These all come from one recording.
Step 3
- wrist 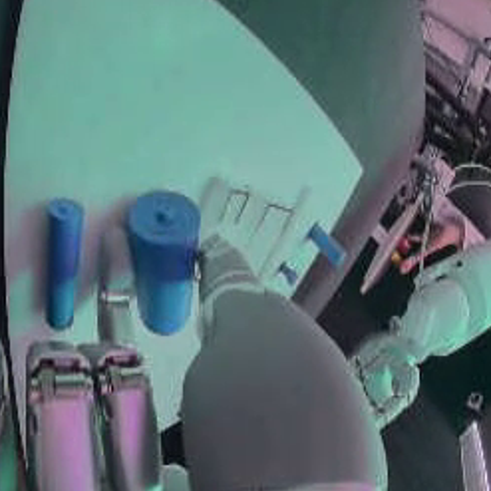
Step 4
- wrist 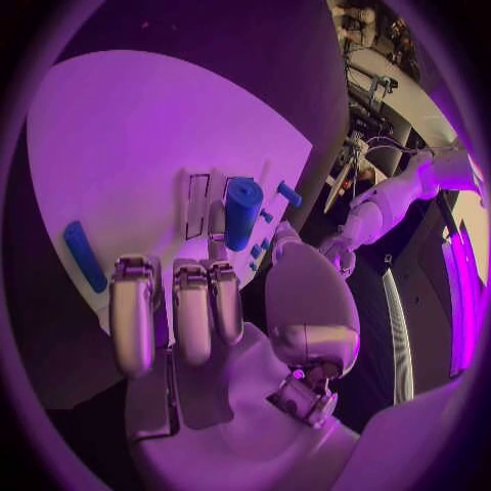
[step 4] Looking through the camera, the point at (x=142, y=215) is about 9.4 centimetres away.
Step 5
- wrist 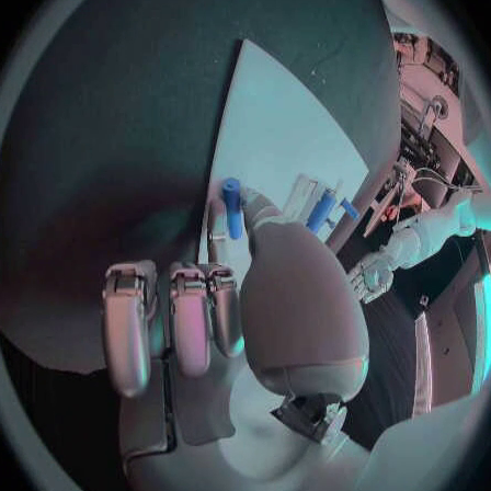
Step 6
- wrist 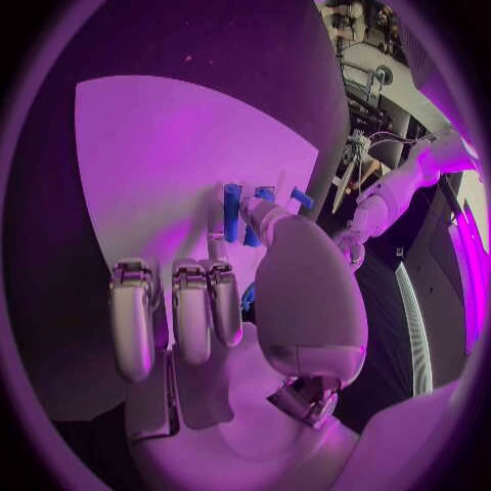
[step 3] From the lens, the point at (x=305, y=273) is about 41.2 centimetres away.
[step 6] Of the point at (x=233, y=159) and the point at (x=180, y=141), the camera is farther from the point at (x=233, y=159).
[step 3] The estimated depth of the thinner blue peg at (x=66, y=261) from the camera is 8.7 centimetres.
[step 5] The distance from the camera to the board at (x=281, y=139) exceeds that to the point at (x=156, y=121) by 5.4 centimetres.
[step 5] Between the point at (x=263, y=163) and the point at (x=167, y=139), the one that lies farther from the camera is the point at (x=263, y=163).
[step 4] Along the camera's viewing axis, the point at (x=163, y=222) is 11.2 centimetres out.
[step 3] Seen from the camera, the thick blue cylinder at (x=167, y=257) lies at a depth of 11.5 centimetres.
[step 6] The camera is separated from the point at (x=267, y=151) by 15.7 centimetres.
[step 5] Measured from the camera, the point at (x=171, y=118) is 6.9 centimetres away.
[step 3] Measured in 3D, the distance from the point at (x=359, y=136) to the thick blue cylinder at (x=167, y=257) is 27.3 centimetres.
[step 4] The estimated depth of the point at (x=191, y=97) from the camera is 7.3 centimetres.
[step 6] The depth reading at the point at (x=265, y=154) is 15.6 centimetres.
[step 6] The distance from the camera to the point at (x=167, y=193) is 9.7 centimetres.
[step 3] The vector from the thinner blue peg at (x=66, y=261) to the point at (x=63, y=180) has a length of 2.6 centimetres.
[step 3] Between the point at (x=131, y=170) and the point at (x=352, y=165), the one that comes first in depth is the point at (x=131, y=170).
